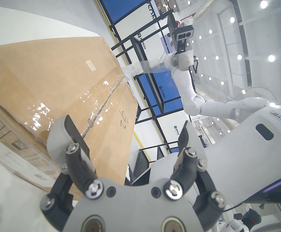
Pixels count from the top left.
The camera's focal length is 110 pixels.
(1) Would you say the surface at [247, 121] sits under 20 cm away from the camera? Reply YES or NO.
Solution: NO
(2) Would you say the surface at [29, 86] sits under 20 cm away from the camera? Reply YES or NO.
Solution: YES
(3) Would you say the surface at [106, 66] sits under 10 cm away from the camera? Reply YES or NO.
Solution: NO
